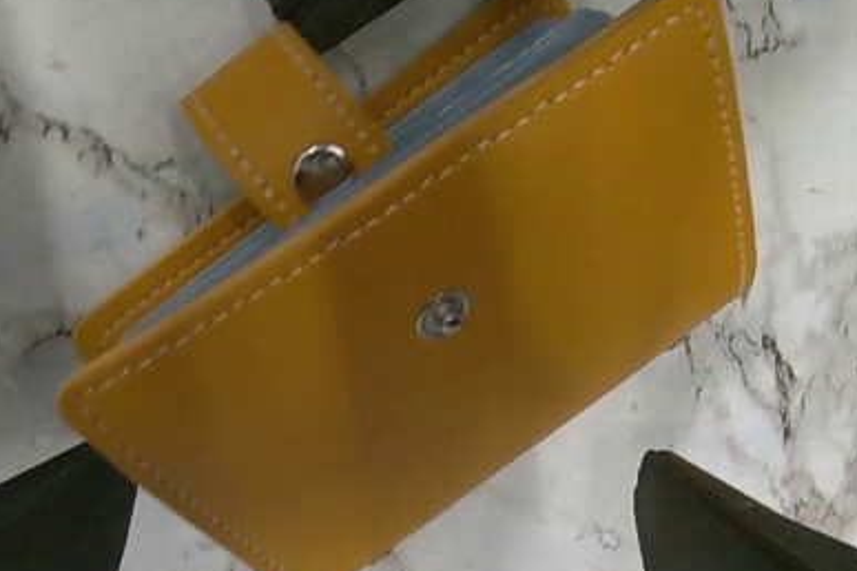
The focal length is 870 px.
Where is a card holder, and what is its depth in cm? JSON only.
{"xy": [350, 350], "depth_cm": 12.6}
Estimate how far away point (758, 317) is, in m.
0.189
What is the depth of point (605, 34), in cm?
11.5
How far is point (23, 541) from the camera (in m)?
0.109
